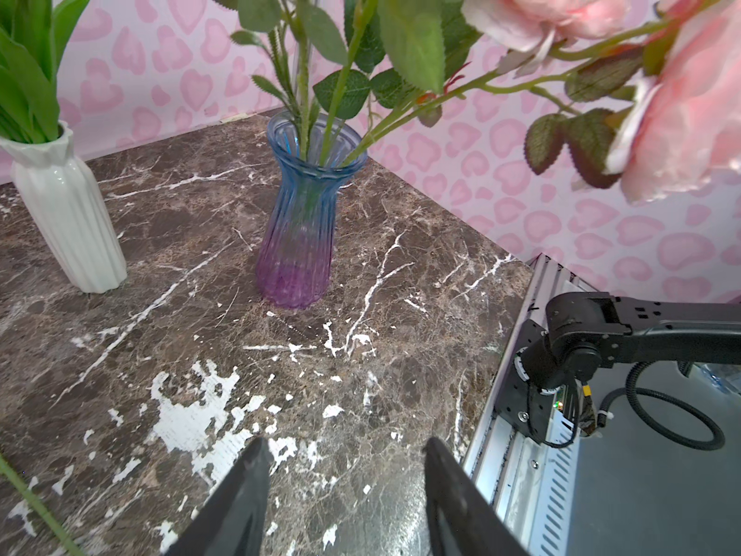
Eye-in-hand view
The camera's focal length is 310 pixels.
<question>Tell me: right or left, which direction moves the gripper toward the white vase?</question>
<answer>left</answer>
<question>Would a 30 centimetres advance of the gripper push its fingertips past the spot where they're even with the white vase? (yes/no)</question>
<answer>yes</answer>
